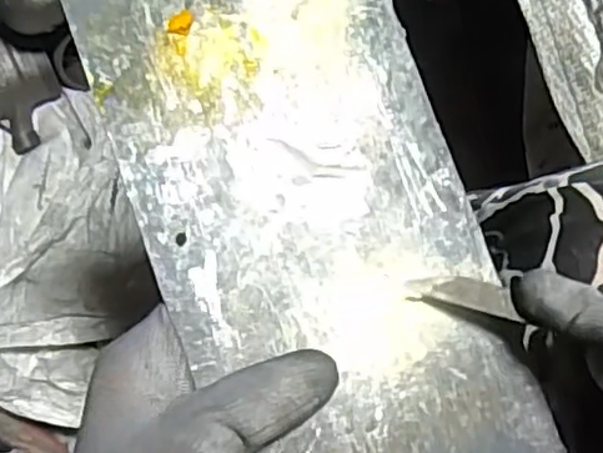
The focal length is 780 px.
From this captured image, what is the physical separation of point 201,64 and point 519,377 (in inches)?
6.34

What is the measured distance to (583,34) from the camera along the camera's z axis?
45.5 centimetres

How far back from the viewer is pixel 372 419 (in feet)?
0.870

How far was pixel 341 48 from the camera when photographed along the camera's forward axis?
292 millimetres

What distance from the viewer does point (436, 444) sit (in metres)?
0.269

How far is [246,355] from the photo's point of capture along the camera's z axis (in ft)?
0.846

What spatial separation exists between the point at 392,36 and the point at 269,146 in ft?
0.227

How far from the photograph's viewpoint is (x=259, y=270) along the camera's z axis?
266mm

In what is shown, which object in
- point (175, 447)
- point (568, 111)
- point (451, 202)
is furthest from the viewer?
point (568, 111)

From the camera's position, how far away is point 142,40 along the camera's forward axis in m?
0.272

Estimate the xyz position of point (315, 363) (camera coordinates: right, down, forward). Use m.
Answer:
(0.005, 0.045, 0.253)

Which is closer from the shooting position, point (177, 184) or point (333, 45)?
point (177, 184)

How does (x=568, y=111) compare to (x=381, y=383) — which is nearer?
(x=381, y=383)

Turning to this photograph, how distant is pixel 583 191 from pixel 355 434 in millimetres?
159

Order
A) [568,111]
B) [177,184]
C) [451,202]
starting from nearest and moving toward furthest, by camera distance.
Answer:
[177,184] < [451,202] < [568,111]

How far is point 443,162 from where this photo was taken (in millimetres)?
294

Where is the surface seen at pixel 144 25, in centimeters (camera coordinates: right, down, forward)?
(-5.4, -6.9, 27.3)

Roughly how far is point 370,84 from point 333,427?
0.412ft

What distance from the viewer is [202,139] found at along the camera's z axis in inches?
10.64

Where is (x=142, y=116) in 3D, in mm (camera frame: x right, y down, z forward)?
(-54, -37, 266)

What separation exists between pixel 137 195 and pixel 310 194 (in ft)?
0.195

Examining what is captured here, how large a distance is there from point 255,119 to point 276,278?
0.057m

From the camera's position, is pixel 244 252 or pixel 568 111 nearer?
pixel 244 252
